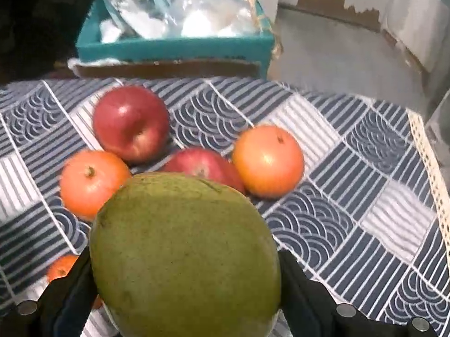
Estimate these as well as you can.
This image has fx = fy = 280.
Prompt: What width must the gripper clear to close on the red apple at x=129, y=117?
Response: 6.8 cm

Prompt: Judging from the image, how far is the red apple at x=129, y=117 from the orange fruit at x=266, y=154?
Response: 11.8 cm

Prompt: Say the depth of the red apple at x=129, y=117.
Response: 23.0 cm

